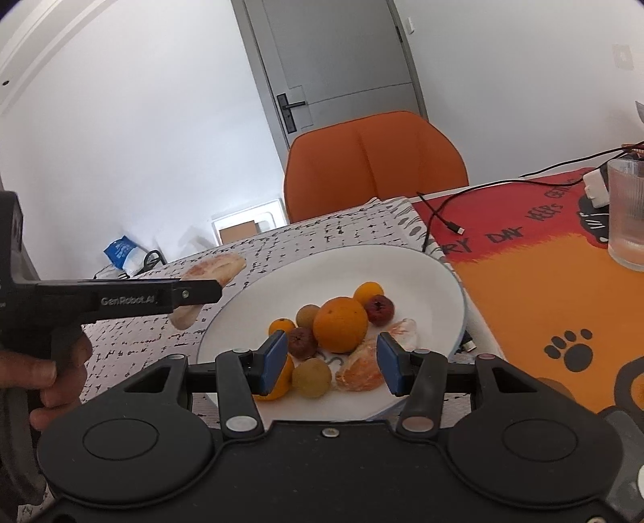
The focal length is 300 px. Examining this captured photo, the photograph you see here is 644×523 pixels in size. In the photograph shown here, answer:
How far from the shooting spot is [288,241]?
18.49 inches

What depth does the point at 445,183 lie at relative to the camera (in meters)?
0.71

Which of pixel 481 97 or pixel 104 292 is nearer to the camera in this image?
pixel 104 292

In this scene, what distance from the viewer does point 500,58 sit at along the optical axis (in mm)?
663

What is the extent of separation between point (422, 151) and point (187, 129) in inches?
57.35

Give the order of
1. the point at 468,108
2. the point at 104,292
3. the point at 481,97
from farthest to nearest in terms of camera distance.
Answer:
1. the point at 468,108
2. the point at 481,97
3. the point at 104,292

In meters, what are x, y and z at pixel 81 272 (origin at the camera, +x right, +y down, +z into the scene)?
(-2.105, 0.060, 1.893)

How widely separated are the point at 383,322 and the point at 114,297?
186 millimetres

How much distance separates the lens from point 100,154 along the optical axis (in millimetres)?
1521

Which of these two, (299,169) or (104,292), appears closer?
(104,292)

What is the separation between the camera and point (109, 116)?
4.642 ft

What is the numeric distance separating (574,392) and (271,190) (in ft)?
5.75

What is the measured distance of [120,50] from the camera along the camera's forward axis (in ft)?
3.97

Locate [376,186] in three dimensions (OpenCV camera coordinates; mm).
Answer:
(124, -212, 789)

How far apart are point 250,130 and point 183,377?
1742 mm

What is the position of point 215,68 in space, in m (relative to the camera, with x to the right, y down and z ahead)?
(-0.667, -1.135, 1.372)

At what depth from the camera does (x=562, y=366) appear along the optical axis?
153 mm

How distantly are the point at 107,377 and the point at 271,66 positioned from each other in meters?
1.67

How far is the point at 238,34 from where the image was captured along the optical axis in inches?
50.47

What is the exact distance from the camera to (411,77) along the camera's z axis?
4.696ft

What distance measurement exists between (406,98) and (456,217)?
1422mm

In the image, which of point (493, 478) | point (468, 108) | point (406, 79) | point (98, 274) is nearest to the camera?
point (493, 478)

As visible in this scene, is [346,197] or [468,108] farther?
[468,108]
